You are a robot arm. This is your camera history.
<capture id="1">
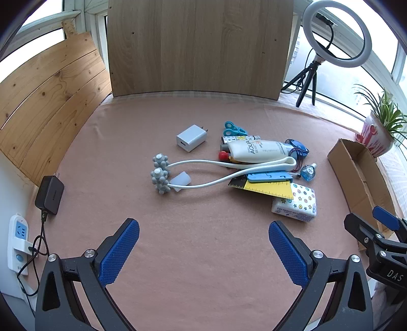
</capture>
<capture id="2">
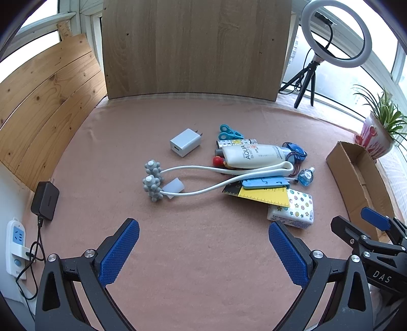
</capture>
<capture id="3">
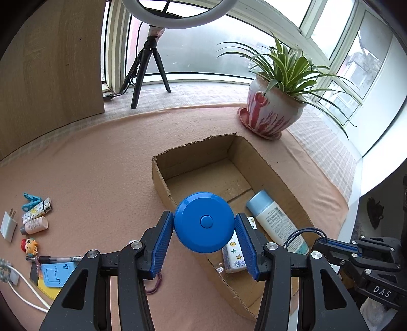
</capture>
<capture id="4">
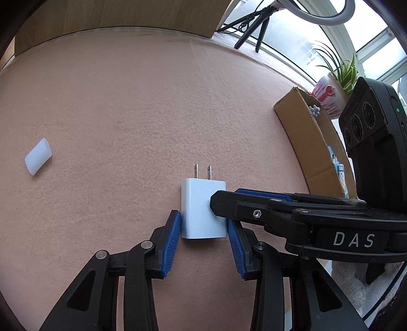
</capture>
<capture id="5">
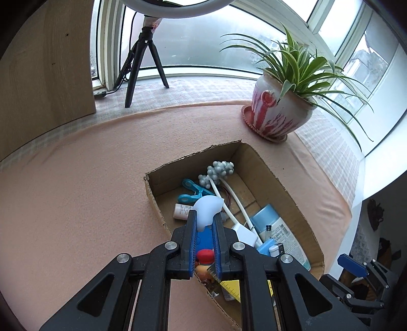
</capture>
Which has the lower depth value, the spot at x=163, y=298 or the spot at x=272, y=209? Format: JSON {"result": "spot at x=163, y=298"}
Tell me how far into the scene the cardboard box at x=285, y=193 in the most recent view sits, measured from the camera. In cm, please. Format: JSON {"result_cm": 21.3}
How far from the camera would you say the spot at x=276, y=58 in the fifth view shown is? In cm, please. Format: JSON {"result_cm": 24.3}
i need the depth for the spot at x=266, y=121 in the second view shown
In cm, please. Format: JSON {"result_cm": 35.6}
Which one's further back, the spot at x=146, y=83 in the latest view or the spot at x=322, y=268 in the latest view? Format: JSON {"result": "spot at x=146, y=83 in the latest view"}
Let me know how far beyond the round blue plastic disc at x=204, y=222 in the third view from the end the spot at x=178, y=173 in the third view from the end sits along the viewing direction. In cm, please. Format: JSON {"result_cm": 14.0}
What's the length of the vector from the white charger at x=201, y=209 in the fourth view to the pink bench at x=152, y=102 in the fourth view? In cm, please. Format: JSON {"result_cm": 12.5}
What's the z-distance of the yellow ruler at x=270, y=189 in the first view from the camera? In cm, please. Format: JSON {"result_cm": 21.1}
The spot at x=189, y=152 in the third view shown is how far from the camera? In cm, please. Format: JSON {"result_cm": 23.4}
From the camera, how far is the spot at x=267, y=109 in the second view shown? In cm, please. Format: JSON {"result_cm": 38.9}
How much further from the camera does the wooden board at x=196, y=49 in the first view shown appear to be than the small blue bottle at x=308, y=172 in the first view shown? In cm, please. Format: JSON {"result_cm": 8.3}
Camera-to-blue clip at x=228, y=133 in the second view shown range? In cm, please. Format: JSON {"result_cm": 29.7}
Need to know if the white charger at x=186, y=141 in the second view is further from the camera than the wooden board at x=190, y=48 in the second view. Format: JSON {"result": false}
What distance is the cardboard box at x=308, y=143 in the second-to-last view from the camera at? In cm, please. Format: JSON {"result_cm": 21.1}
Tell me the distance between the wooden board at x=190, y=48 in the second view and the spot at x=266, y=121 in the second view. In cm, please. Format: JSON {"result_cm": 28.3}
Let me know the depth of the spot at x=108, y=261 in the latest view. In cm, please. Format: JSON {"result_cm": 15.4}
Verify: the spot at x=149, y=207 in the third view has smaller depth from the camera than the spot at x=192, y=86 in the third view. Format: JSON {"result": true}
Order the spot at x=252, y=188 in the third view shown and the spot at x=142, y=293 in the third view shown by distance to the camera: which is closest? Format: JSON {"result": "spot at x=142, y=293 in the third view shown"}
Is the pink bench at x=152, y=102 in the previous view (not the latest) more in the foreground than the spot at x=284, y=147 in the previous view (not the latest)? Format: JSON {"result": true}
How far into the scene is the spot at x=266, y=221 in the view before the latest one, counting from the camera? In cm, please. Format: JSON {"result_cm": 7.8}
